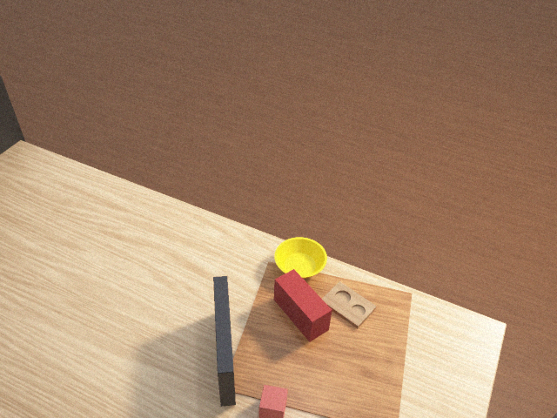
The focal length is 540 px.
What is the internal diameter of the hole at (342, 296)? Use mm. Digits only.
30
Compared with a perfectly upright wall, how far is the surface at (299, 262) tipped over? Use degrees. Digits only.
90
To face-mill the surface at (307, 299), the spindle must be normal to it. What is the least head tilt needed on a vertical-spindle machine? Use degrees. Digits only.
0
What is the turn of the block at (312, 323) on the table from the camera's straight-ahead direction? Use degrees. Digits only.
37
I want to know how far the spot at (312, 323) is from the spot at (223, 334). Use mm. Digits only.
161
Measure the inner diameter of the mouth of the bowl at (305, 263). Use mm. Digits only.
93
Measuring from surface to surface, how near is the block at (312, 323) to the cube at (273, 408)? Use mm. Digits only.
115
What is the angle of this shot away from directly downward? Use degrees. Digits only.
46
